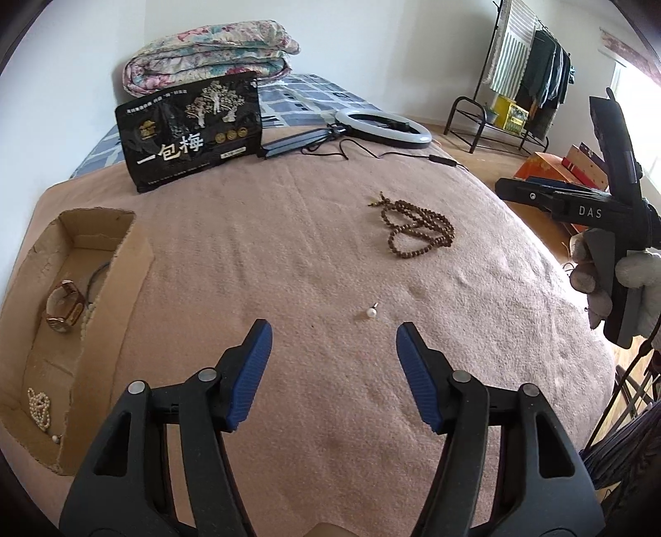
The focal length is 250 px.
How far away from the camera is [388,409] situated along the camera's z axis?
0.17m

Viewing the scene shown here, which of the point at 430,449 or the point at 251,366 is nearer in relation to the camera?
the point at 251,366

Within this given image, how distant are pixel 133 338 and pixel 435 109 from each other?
2363mm

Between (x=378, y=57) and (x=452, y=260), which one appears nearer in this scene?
(x=452, y=260)

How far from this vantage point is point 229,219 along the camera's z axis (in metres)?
0.29

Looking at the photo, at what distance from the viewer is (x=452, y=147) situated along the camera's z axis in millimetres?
1552

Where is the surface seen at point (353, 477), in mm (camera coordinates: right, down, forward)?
(16, 160, 136)

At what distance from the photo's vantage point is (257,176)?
365mm

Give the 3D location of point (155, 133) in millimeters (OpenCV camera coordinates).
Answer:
(-261, -189, 276)

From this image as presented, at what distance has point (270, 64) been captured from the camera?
2.687 feet

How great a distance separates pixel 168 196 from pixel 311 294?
26.6cm

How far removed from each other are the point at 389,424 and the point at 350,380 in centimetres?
5.0

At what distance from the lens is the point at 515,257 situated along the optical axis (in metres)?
0.33

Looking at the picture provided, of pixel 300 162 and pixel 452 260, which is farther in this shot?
pixel 300 162

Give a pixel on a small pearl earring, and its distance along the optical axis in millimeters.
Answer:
[372,312], 230 millimeters

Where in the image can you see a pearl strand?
(39, 407)

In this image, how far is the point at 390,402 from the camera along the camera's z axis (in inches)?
7.07

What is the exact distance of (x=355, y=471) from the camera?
139 millimetres

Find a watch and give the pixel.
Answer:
(64, 306)

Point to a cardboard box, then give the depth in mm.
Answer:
(124, 281), 174 mm

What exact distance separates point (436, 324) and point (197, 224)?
0.29 m
